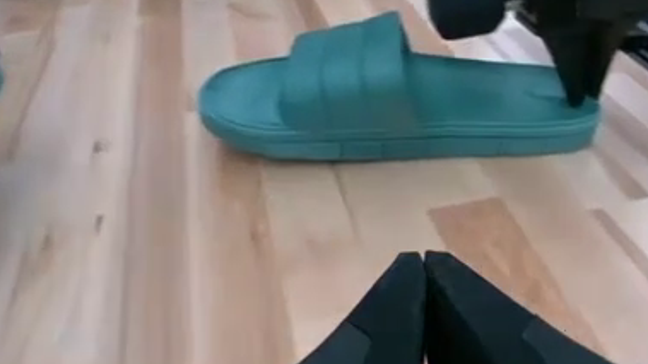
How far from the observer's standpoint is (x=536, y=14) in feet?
1.049

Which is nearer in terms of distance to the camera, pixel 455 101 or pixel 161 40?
pixel 455 101

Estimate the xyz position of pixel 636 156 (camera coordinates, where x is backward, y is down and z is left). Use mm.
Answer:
(-348, -17, -208)

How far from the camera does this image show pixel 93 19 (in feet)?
1.815

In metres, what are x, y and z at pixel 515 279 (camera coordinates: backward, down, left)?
(-0.276, 0.050, -0.099)

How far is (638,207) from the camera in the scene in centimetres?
31.1

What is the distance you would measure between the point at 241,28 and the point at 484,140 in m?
0.275

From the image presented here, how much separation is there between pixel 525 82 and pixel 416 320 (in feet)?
1.069

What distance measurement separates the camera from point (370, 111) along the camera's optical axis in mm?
331

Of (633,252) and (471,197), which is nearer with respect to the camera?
(633,252)

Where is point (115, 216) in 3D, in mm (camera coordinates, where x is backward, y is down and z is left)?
(-332, 20, 119)

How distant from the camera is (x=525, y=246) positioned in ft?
0.960

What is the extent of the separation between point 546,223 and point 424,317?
0.252 meters

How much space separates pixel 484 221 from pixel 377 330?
10.02 inches

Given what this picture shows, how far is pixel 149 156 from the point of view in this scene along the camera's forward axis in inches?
14.79

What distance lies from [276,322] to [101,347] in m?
0.079

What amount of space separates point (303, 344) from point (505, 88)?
8.47 inches

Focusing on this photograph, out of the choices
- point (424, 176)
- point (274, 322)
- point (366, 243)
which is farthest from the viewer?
point (424, 176)

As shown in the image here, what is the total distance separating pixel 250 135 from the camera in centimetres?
34.6

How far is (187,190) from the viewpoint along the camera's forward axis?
0.347 meters

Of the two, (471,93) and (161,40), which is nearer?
(471,93)

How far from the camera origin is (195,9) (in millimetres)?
564

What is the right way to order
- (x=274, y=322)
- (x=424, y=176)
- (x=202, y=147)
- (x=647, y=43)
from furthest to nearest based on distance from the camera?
(x=647, y=43) → (x=202, y=147) → (x=424, y=176) → (x=274, y=322)
